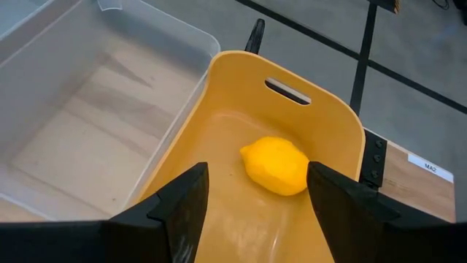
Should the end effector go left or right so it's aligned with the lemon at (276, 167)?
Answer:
right
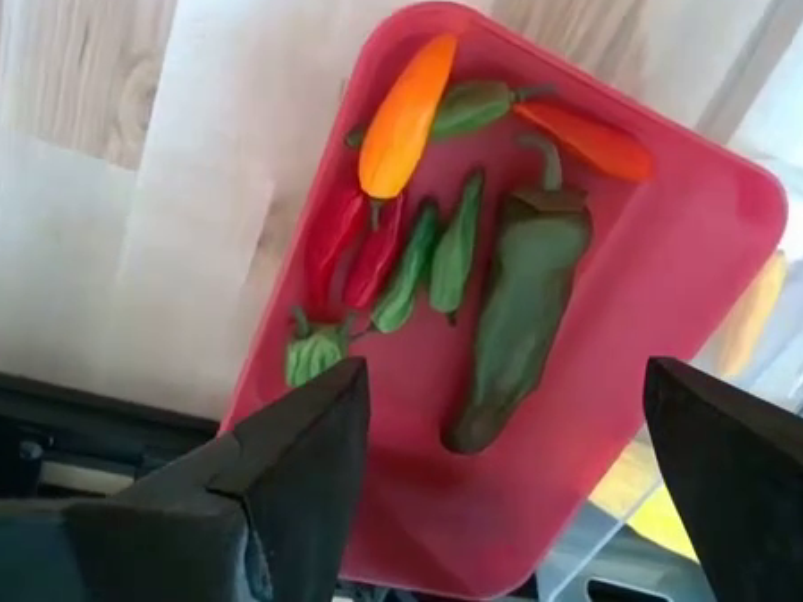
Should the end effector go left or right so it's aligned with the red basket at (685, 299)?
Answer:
right
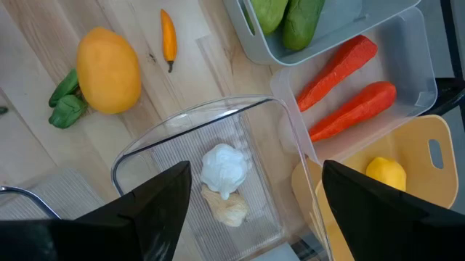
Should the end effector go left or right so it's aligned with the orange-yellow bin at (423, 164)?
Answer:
right
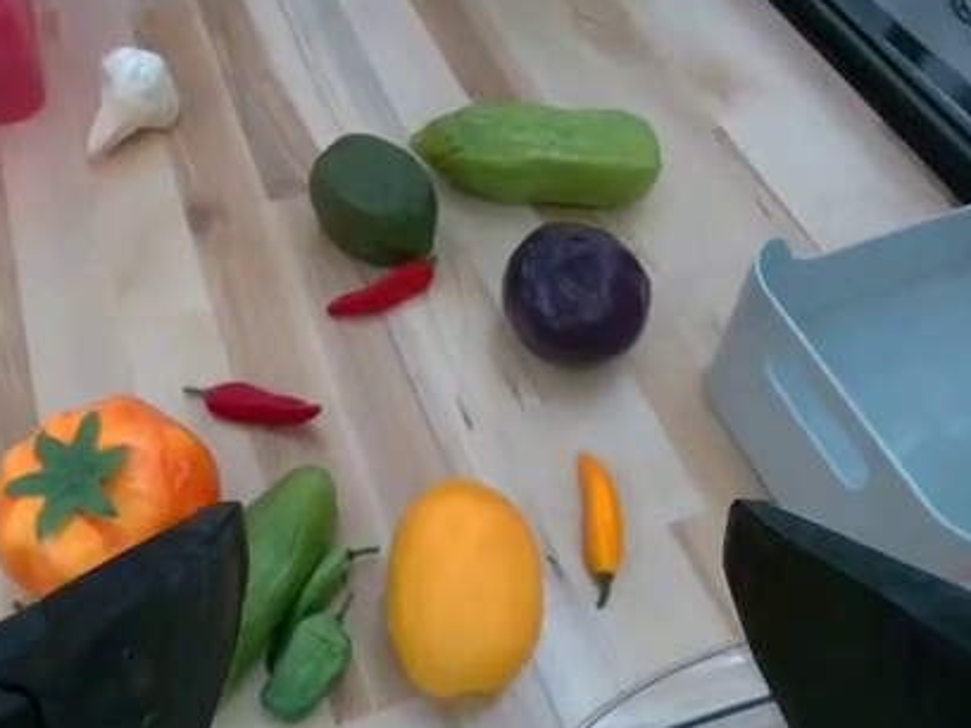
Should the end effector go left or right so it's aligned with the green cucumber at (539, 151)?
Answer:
right
